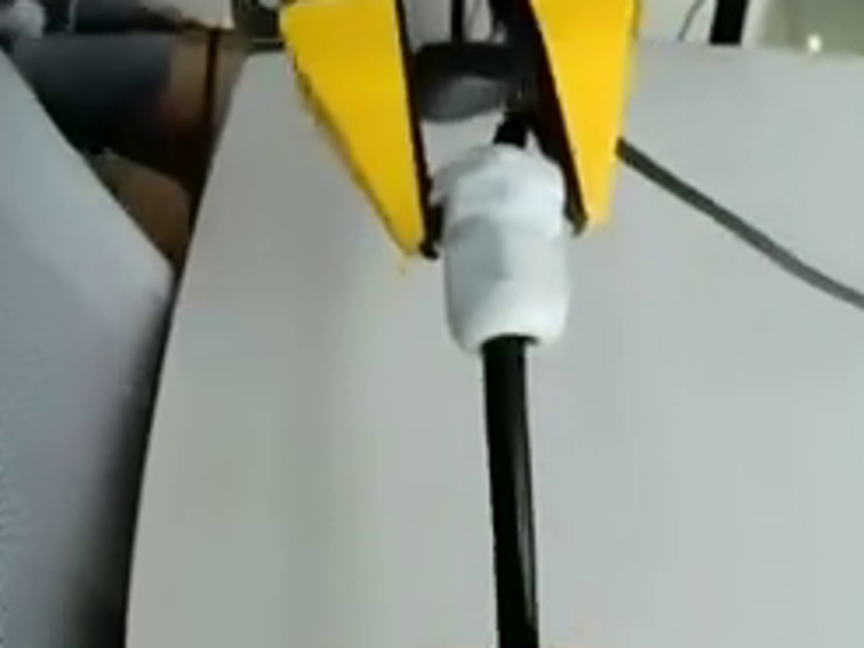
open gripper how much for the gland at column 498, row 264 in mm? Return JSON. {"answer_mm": 21}
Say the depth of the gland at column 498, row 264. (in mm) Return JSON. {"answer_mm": 112}
